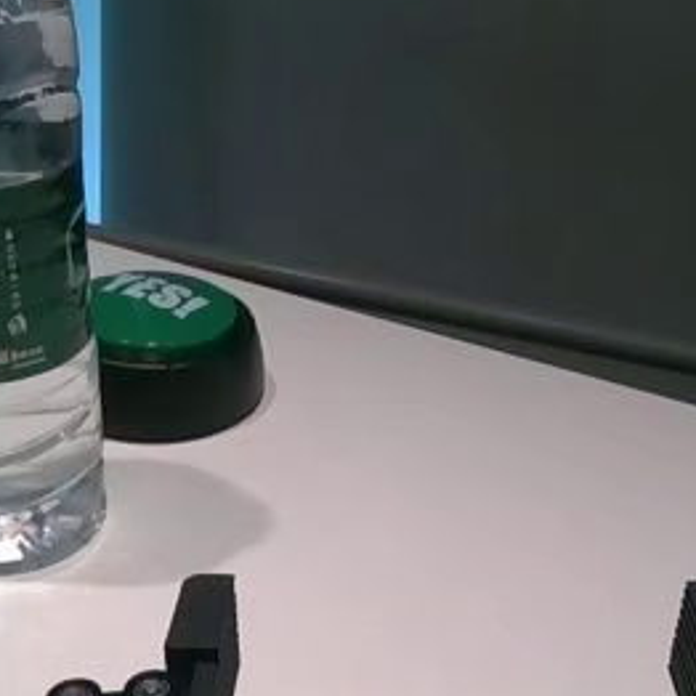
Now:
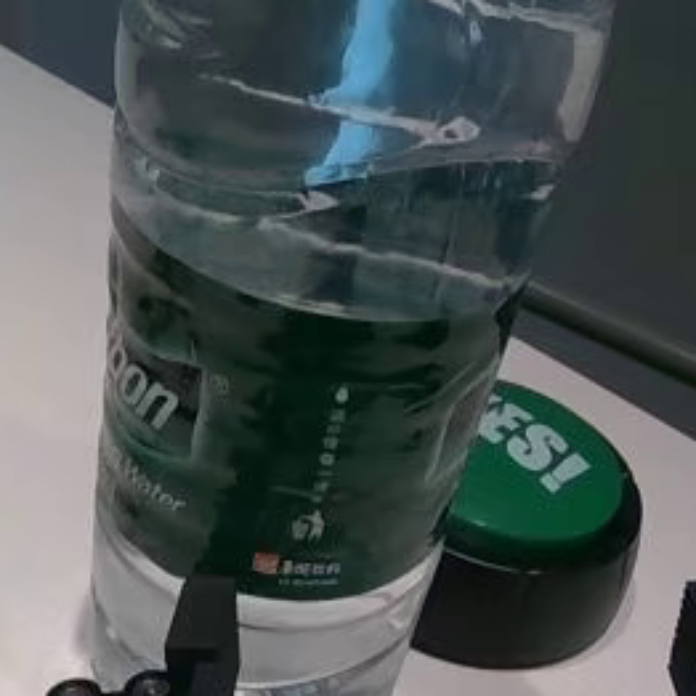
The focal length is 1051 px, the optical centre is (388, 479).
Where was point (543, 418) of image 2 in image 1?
[173, 281]
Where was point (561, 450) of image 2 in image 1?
[187, 295]
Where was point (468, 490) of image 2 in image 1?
[125, 326]
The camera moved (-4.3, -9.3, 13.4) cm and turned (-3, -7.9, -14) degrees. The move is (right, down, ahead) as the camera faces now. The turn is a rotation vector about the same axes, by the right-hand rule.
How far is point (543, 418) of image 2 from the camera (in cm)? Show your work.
In image 1: (173, 281)
Lens distortion: small
With the camera's turn undone = (173, 281) rotated by (3, 7.9, 14) degrees = (378, 199)
Parallax in y = 199 − 418 = -219 px
Pixels from centre = 199 − 479 = -280 px
Depth = (focal length × move down − pixels from centre × move ahead) ÷ parallax = (1051 × (-9.3) − (-280) × 13.4) ÷ (-219) = (-9774.3 − (-3752)) ÷ (-219) = -6022.3 ÷ (-219) = 27.5 cm
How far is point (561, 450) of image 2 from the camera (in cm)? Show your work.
In image 1: (187, 295)
Lens distortion: small
With the camera's turn undone = (187, 295) rotated by (3, 7.9, 14) degrees = (388, 215)
Parallax in y = 215 − 450 = -235 px
Pixels from centre = 215 − 479 = -264 px
Depth = (focal length × move down − pixels from centre × move ahead) ÷ parallax = (1051 × (-9.3) − (-264) × 13.4) ÷ (-235) = (-9774.3 − (-3537.6)) ÷ (-235) = -6236.7 ÷ (-235) = 26.5 cm
